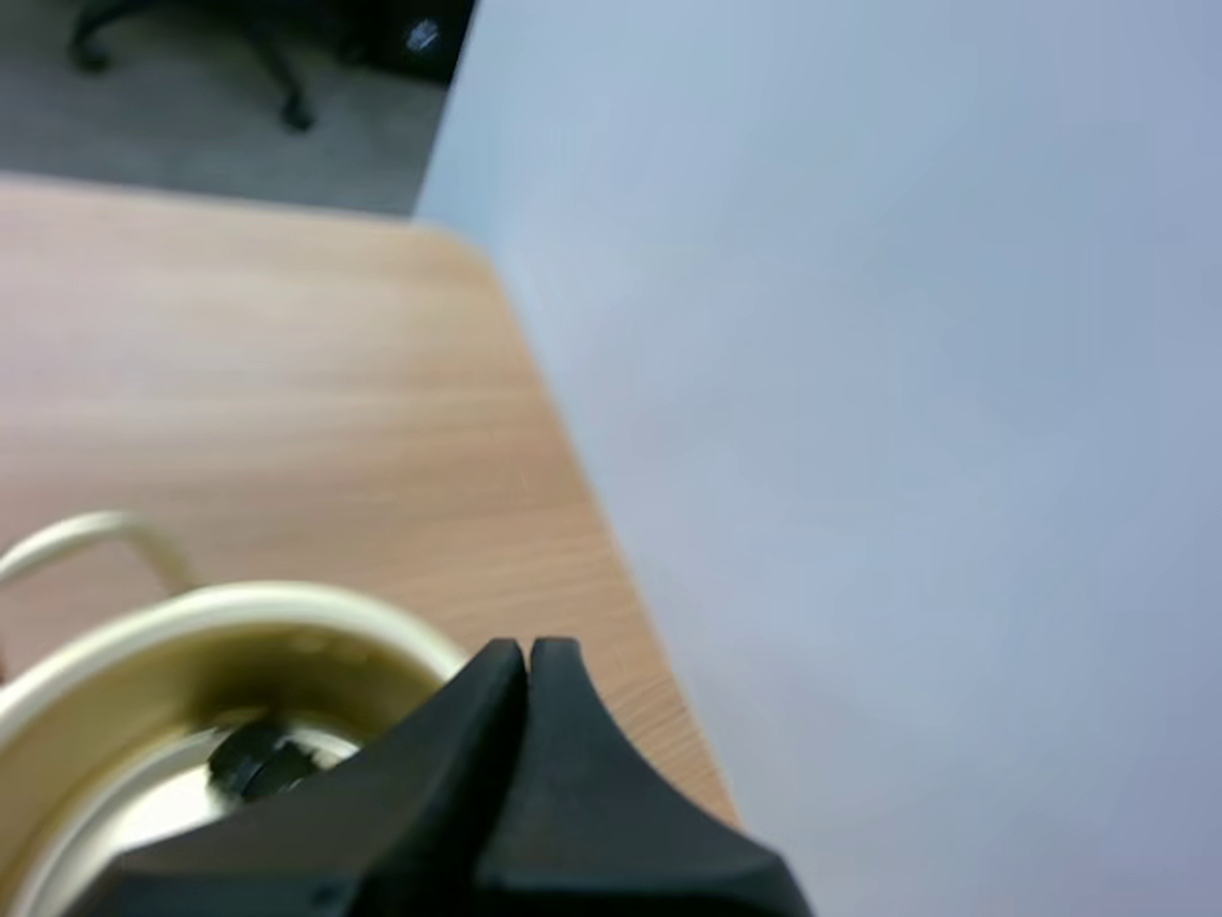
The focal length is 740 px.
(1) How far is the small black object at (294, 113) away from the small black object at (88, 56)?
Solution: 16.1 inches.
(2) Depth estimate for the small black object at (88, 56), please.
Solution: 62.5 inches.
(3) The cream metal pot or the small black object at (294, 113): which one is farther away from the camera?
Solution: The small black object.
